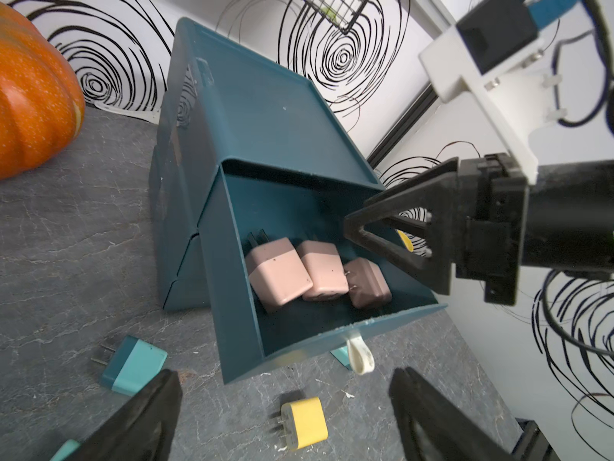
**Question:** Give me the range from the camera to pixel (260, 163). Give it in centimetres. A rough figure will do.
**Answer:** 18 centimetres.

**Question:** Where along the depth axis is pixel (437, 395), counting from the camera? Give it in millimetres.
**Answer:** 79 millimetres.

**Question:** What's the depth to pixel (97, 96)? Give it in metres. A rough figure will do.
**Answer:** 0.44 metres.

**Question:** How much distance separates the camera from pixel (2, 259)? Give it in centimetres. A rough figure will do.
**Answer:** 23 centimetres.

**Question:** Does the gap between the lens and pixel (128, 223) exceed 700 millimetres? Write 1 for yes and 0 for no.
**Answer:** 0

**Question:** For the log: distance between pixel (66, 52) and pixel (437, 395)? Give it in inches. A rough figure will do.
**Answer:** 24 inches.

